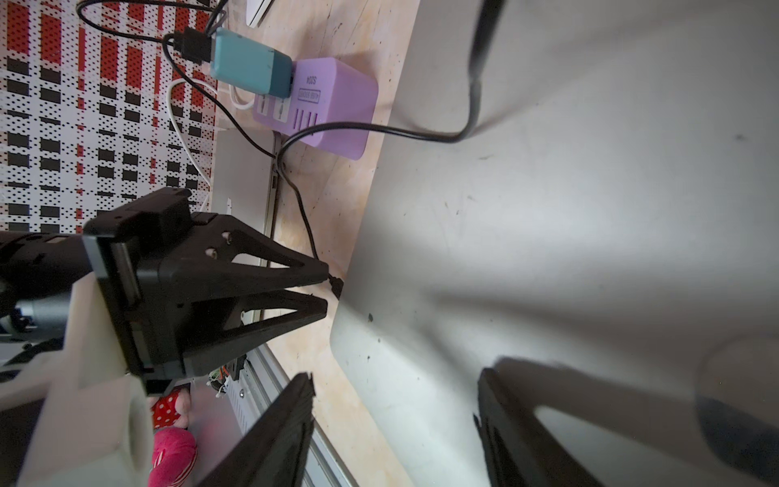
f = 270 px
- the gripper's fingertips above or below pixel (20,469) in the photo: Above.
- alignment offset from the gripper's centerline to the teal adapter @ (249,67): Left by 9.5 cm and up by 10.2 cm.
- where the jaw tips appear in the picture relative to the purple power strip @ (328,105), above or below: Below.
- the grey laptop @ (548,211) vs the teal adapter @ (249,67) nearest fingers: The grey laptop.
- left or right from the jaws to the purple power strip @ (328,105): Left.
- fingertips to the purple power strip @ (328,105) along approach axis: 10.8 cm.
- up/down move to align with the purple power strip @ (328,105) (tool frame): Up by 8.2 cm.
